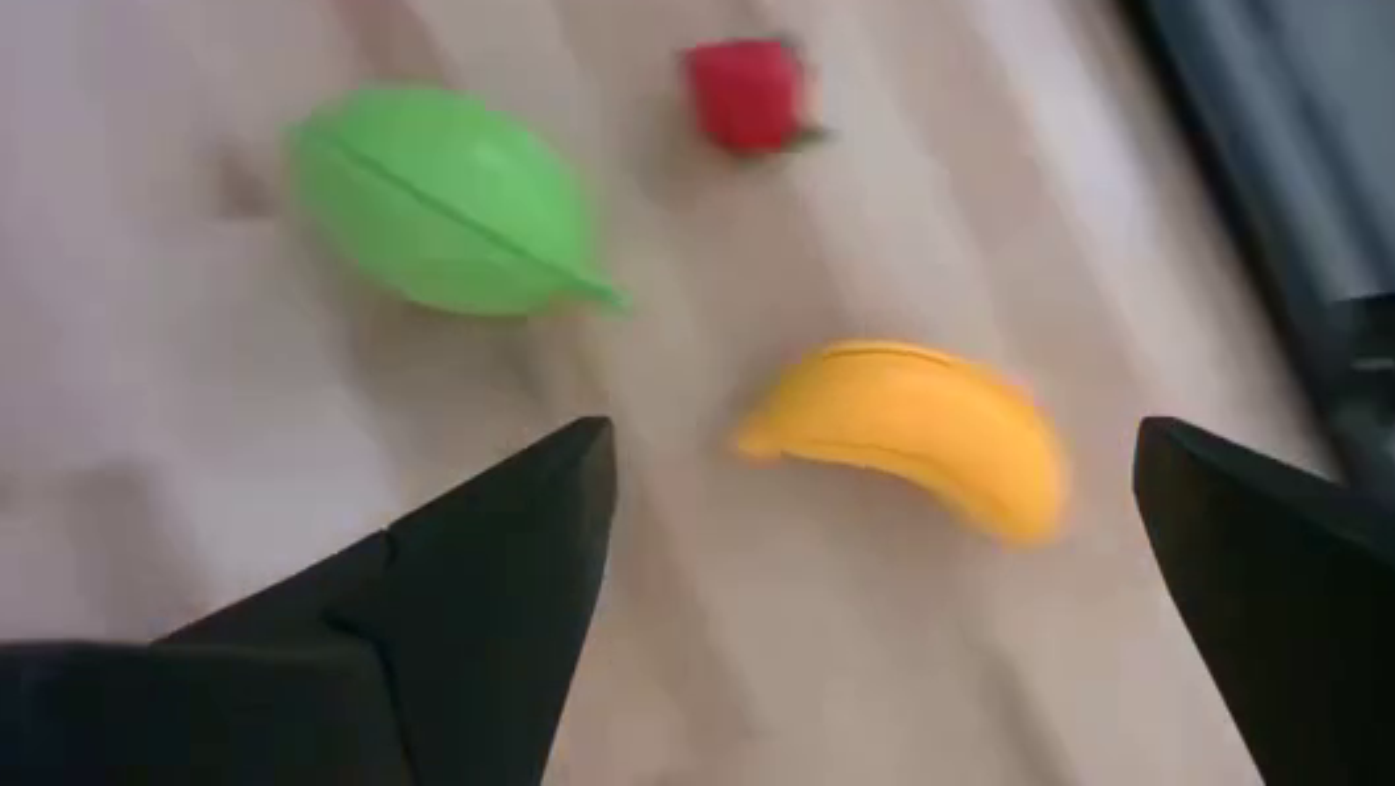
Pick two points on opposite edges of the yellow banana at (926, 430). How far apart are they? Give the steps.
Real size ≈ 8.5 cm
Edges: (778, 382), (1064, 476)
Size in the image = √((1064 - 778)² + (476 - 382)²) = 301 px
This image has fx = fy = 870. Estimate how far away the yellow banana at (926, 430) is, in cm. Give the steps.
Depth = focal length × real size / size in the image = 870 × 8.5 / 301 = 24.6 cm
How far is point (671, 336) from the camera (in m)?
0.243
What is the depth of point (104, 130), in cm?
20.7
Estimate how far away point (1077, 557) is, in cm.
27.4
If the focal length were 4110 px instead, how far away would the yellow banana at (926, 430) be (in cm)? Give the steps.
Depth = focal length × real size / size in the image = 4110 × 8.5 / 301 = 116.1 cm
